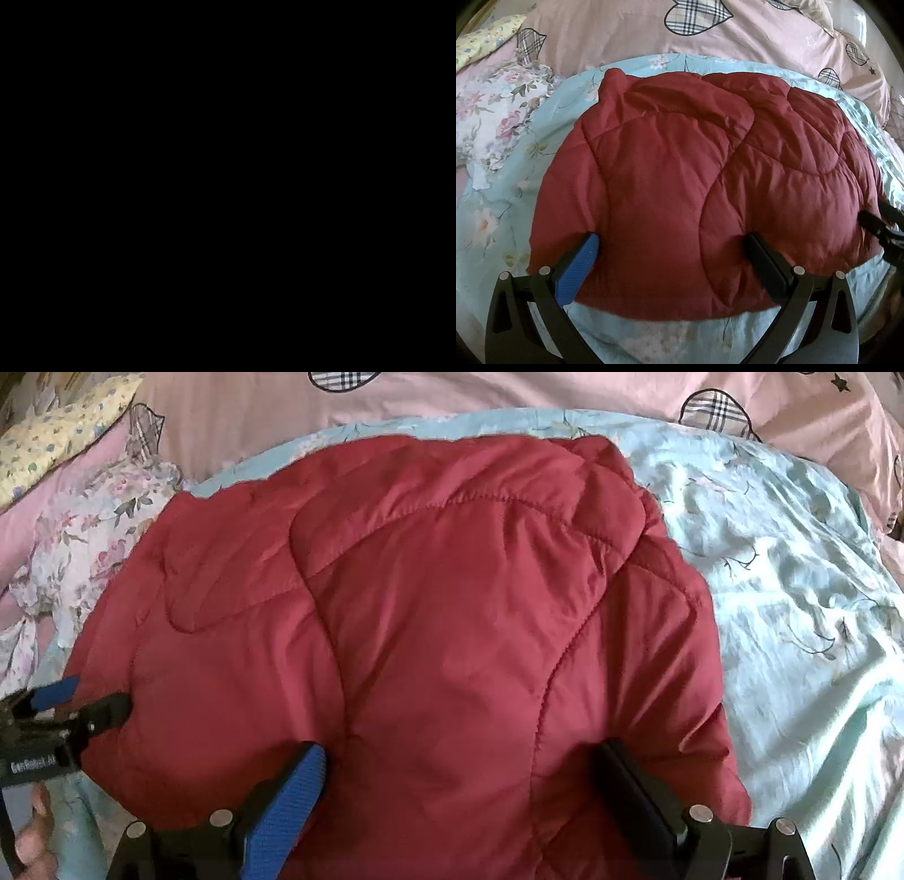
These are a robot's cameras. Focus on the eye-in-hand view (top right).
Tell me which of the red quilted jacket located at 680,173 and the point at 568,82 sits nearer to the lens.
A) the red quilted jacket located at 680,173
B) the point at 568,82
A
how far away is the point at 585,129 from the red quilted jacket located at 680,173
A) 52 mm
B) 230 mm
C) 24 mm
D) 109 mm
D
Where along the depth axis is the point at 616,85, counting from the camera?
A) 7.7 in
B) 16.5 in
A
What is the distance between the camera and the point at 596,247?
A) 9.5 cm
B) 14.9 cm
A
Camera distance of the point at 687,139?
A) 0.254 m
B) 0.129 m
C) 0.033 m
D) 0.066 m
B
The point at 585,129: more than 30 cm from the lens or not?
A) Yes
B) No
B
